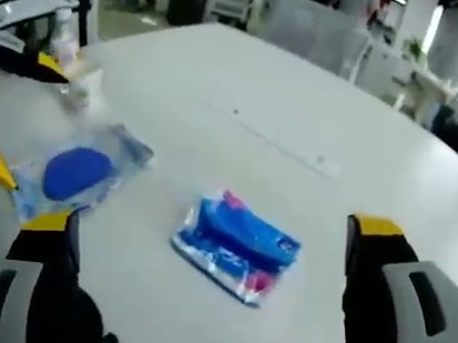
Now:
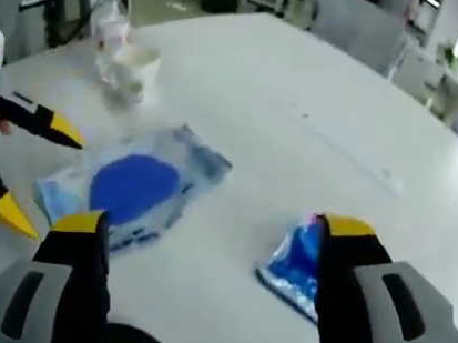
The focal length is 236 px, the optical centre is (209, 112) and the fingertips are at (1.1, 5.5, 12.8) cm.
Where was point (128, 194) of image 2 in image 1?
[70, 178]
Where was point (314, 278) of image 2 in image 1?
[225, 248]
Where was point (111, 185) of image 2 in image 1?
[58, 171]
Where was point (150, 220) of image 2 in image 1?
[84, 197]
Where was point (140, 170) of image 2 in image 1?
[81, 159]
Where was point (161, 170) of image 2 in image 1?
[97, 158]
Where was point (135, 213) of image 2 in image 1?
[74, 192]
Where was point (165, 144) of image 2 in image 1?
[103, 139]
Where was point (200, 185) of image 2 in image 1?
[127, 170]
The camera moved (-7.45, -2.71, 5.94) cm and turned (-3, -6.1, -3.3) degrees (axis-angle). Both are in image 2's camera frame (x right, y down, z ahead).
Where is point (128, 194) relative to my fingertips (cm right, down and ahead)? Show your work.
Same point in image 1: (70, 178)
Lens distortion: too large to triangulate
Depth by eye ≈ 23.6 cm
Right of the camera ≈ -8.9 cm
Down from the camera ≈ 9.0 cm
From the fingertips = (right, down, depth) − fingertips = (-8.9, 9.0, 23.6) − (1.1, 5.5, 12.8) = (-10.0, 3.5, 10.8) cm
Between the fingers? no
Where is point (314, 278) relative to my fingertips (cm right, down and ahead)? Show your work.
Same point in image 1: (225, 248)
Lens distortion: too large to triangulate
Depth by eye ≈ 18.3 cm
Right of the camera ≈ 11.0 cm
Down from the camera ≈ 17.3 cm
From the fingertips = (right, down, depth) − fingertips = (11.0, 17.3, 18.3) − (1.1, 5.5, 12.8) = (9.9, 11.8, 5.5) cm
Between the fingers? no
